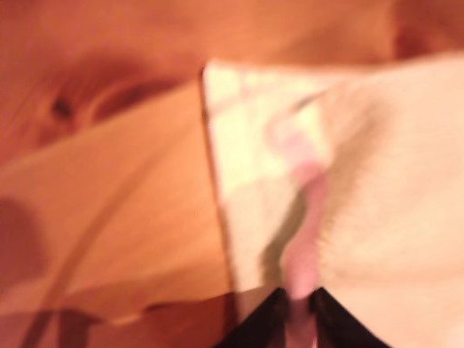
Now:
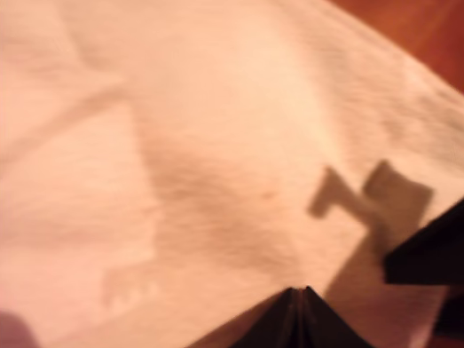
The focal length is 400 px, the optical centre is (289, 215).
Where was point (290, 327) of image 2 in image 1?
on the gripper
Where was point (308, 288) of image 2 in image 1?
on the gripper
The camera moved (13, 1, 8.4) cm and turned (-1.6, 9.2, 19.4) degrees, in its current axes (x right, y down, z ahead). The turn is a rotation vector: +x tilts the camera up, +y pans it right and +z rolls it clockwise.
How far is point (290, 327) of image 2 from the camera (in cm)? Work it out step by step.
Match in image 1: it moves with the camera, so can't triangulate
Estimated depth ~ 10.7 cm
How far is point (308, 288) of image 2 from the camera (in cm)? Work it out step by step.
Match in image 1: it moves with the camera, so can't triangulate
Estimated depth ~ 12.8 cm
